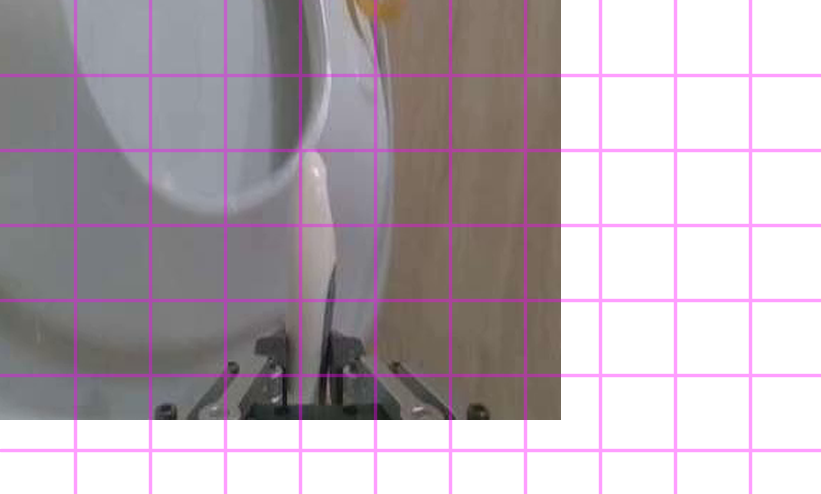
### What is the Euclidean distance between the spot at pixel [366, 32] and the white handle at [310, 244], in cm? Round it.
27 centimeters

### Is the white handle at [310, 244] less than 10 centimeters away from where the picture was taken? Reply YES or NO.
NO

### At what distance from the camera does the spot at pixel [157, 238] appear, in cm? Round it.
27 centimeters

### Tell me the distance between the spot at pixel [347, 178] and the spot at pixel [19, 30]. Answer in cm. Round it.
24 centimeters

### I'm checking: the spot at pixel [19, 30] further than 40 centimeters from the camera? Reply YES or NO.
NO

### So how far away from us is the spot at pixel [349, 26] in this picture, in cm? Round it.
40 centimeters

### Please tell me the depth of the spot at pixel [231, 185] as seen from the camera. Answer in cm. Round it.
36 centimeters

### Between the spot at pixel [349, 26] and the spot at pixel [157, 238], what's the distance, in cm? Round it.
23 centimeters

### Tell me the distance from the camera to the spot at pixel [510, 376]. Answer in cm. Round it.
59 centimeters

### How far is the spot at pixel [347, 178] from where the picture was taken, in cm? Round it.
37 centimeters

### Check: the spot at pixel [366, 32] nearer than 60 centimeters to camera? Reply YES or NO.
YES

